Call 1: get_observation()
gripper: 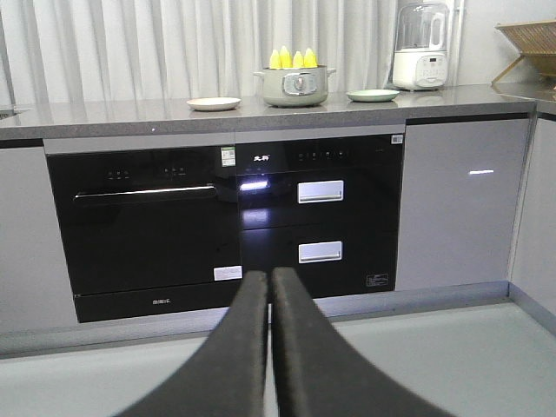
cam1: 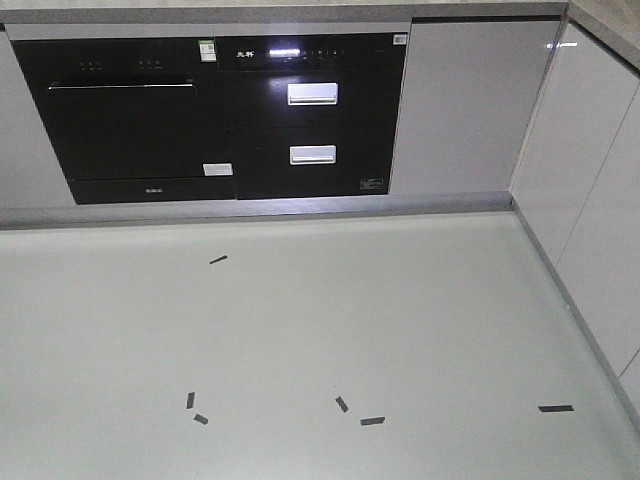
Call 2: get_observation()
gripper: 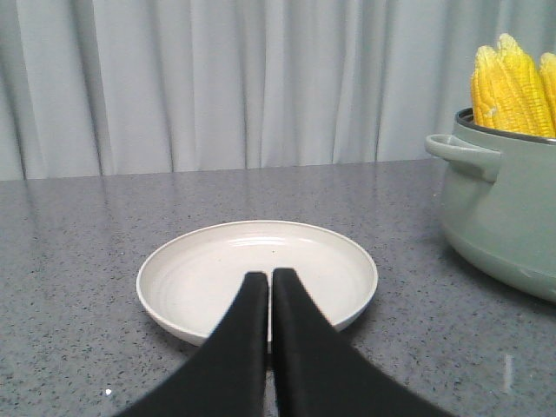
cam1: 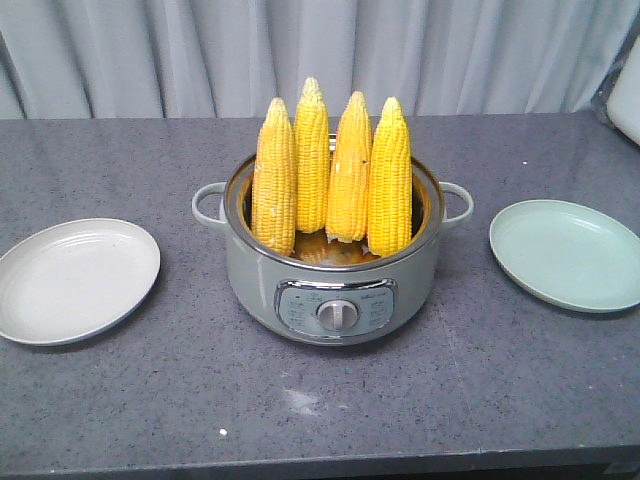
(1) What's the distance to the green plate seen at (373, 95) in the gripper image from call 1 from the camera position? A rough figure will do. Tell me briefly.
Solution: Approximately 1.6 meters.
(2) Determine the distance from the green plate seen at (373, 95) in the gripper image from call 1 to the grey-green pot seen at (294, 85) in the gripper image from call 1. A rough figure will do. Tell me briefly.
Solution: About 0.3 meters, straight-line.
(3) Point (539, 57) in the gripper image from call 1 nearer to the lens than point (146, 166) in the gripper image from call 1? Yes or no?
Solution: No.
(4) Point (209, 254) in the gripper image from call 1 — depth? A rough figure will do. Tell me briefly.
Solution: 1.5 meters from the camera.
